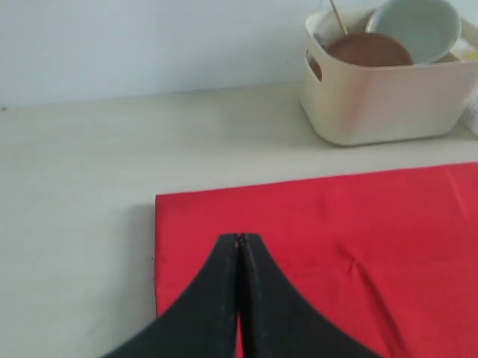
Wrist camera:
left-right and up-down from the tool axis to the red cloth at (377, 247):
Right 16 cm, down 16 cm
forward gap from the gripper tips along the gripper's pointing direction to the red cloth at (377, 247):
26 cm
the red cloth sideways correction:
Right 16 cm
